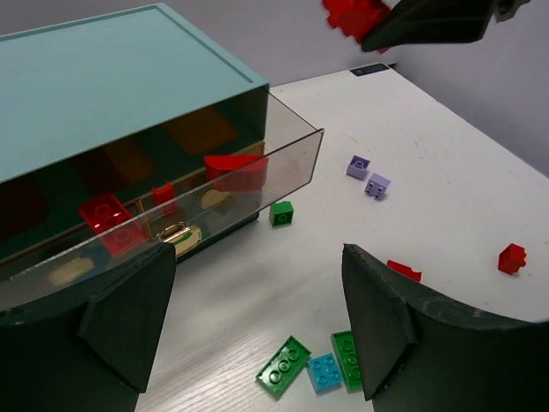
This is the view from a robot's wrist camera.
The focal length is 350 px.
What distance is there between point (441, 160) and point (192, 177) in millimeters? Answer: 509mm
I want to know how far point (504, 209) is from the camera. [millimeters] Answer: 600mm
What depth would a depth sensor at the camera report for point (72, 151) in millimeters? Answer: 273mm
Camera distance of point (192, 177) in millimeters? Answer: 375mm
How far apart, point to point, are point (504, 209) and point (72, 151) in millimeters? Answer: 649mm
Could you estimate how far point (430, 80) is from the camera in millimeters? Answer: 879mm
